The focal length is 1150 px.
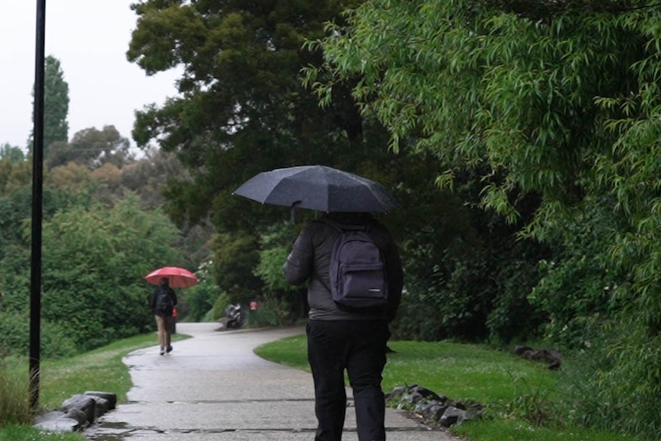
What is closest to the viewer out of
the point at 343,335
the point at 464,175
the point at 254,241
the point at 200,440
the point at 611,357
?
the point at 343,335

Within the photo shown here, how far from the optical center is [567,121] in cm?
884

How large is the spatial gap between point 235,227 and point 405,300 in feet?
36.7

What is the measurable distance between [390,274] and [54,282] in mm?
33434

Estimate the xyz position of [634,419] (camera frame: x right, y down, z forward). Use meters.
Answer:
(3.03, 1.98, 11.51)

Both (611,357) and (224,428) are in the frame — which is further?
(611,357)

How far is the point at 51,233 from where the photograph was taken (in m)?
42.5

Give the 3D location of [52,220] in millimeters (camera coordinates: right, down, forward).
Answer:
(-10584, 17, 43893)

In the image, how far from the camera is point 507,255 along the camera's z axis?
29.5 meters

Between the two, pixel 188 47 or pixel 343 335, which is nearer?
pixel 343 335

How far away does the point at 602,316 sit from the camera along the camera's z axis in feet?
63.2

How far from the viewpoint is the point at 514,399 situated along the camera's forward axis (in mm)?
12296

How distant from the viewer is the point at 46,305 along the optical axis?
3879cm

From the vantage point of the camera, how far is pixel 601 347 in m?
15.2

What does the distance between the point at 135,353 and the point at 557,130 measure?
20.6m

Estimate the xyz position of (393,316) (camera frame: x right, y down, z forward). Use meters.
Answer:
(0.44, 0.66, 7.99)

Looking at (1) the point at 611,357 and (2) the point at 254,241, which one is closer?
(1) the point at 611,357

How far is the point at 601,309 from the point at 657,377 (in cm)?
1042

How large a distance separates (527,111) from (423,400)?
5008mm

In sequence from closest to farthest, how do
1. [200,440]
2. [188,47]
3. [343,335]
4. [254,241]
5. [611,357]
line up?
[343,335], [200,440], [611,357], [188,47], [254,241]

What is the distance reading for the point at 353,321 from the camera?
7.81 meters

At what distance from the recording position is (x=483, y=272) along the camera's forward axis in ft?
98.5

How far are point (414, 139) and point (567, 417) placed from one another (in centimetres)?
1235
